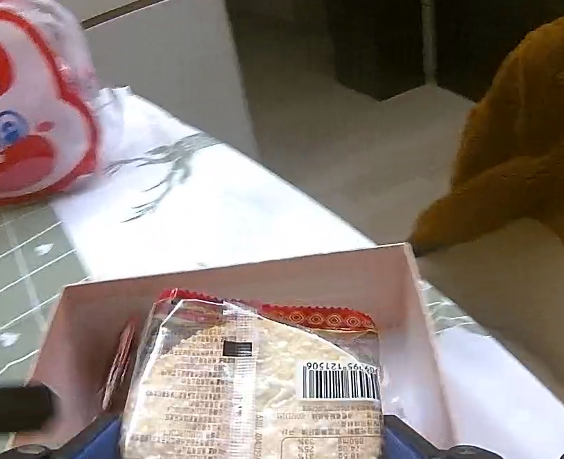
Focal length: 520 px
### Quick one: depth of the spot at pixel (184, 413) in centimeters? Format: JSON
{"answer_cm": 12.6}

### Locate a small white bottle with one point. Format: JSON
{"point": null}

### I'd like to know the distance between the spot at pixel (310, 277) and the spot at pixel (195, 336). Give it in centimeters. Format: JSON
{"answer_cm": 13.4}

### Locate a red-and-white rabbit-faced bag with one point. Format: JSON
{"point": [5, 110]}

